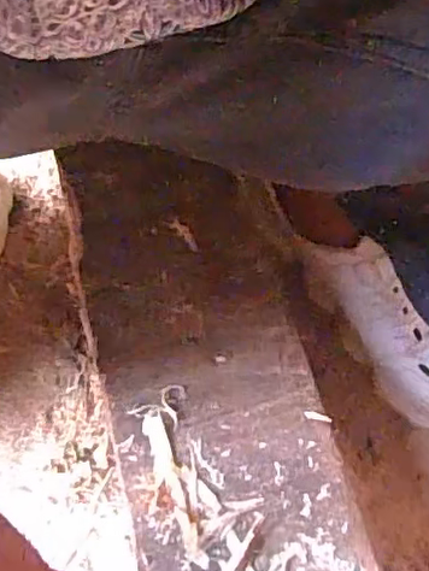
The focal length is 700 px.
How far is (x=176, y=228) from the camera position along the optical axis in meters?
0.441

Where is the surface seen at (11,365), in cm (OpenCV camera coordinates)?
(-15.2, 5.9, 52.6)

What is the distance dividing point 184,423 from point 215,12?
8.46 inches

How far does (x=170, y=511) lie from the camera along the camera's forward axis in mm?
364

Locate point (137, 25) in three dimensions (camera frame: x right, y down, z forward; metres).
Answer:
(-0.029, -0.098, 0.258)

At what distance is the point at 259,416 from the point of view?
1.274ft

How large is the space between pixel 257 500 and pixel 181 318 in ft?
0.364

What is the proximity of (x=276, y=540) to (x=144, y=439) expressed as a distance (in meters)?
0.086

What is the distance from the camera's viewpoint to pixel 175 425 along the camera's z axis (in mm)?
385

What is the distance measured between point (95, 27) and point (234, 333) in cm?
20.5

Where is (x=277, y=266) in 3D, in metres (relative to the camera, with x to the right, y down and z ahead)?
(0.038, -0.012, 0.421)

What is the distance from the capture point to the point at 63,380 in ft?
1.697

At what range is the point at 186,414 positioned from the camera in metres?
0.388

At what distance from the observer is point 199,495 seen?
36.8cm

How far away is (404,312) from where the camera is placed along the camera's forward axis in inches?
20.90

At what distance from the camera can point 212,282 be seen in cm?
42.4
